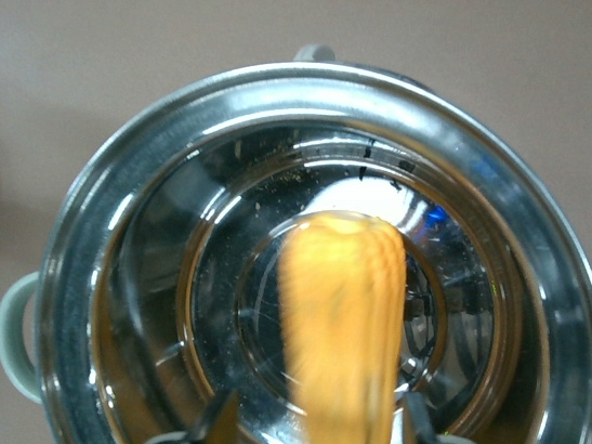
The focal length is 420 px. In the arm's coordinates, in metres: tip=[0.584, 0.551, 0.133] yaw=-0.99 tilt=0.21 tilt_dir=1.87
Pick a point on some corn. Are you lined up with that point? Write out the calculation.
Corn: at (342, 268)
Going straight down, the gripper lands at: (331, 395)
Gap right in the picture ≈ 0.005 m
Gap up in the picture ≈ 0.055 m
Picture right, in the arm's axes = (cos(yaw), sin(yaw)) = (cos(-0.99), sin(-0.99)) = (0.549, -0.836)
Picture up, in the arm's axes = (-sin(yaw), cos(yaw)) = (0.836, 0.549)
Move = gap right · picture right + gap up · picture up = 0.005 · (0.549, -0.836) + 0.055 · (0.836, 0.549) = (0.049, 0.026) m
Target = tip + move = (0.584, 0.551) + (0.049, 0.026) = (0.633, 0.577) m
Distance to move = √(0.049² + 0.026²) = 0.055 m
Lined up (within 0.02 m)? 0.055 ≥ 0.02, so no
